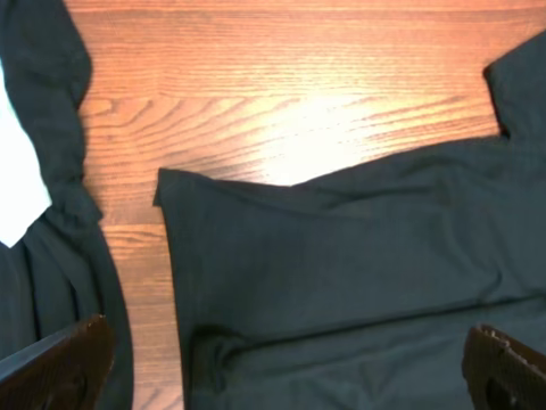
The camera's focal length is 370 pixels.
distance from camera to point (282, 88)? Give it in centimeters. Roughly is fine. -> 38 cm.
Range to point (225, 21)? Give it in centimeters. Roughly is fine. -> 38 cm.
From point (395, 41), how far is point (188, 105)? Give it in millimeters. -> 230 mm.
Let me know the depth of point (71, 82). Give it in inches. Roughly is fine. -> 14 in.
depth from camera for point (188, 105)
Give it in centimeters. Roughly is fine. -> 37 cm.
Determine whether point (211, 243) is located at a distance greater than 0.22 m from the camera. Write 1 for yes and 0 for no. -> 1
